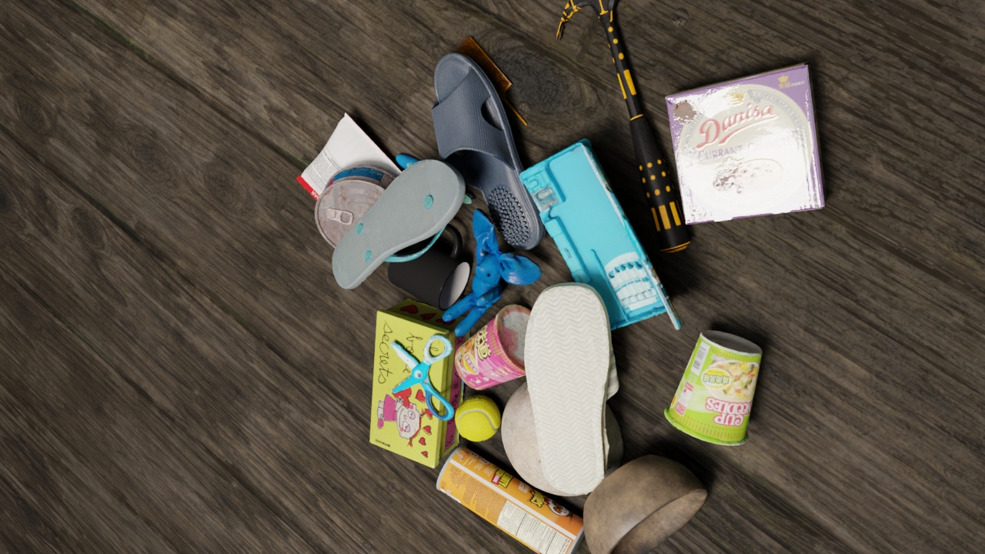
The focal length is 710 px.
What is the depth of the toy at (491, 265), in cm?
92.7
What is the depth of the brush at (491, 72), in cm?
89.1
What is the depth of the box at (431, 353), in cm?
104.0
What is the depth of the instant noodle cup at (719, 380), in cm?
81.9
